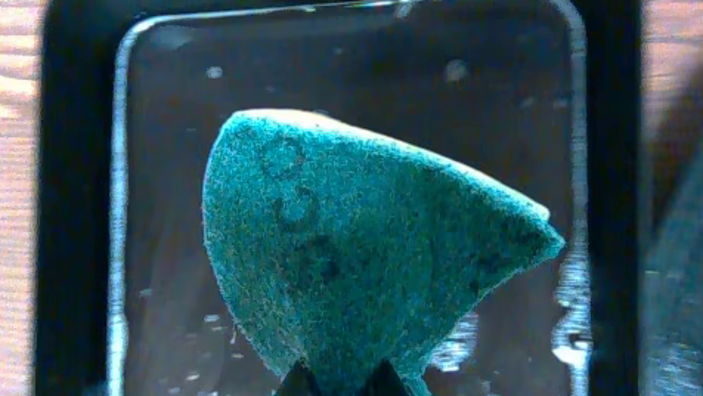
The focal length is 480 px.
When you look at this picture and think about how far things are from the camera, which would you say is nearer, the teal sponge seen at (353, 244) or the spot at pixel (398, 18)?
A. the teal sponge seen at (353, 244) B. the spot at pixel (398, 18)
A

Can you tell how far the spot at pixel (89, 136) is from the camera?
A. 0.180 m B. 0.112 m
A

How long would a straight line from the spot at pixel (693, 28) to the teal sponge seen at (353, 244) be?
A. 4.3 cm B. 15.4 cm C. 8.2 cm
B

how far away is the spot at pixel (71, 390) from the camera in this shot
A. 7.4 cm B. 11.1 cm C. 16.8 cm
C

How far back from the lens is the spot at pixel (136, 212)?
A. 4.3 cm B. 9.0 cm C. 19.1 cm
C

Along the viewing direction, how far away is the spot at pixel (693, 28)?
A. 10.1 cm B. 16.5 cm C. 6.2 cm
B

